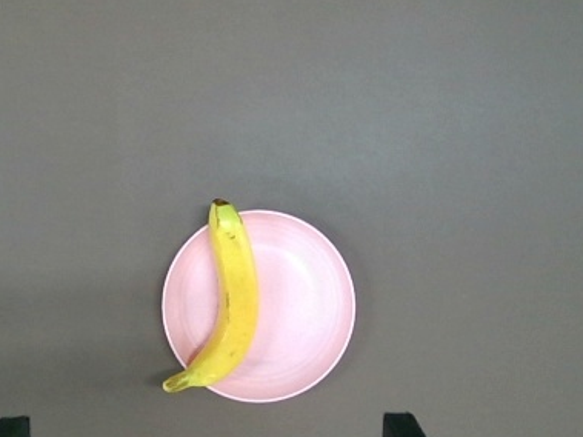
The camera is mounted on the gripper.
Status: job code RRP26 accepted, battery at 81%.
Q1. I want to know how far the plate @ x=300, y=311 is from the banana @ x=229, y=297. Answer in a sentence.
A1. A string stretched from the plate @ x=300, y=311 to the banana @ x=229, y=297 would measure 0.086 m.

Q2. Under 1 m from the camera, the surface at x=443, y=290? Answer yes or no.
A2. Yes

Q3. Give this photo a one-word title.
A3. Banana

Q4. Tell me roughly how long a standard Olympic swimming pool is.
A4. A standard Olympic swimming pool is 50 metres long.

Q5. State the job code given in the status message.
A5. The job code is RRP26.

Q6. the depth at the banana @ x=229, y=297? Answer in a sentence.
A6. Measured from the camera, the banana @ x=229, y=297 is 0.576 m away.

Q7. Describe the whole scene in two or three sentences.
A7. A yellow banana lies across the left side of a round pink plate, with both ends reaching past the rim. The plate sits on a plain grey surface that is otherwise clear. Two dark gripper tips show at the bottom edge of the photo.

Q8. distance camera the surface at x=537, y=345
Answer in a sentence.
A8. The depth at the surface at x=537, y=345 is 0.649 m.

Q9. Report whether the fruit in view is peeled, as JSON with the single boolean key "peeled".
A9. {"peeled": false}

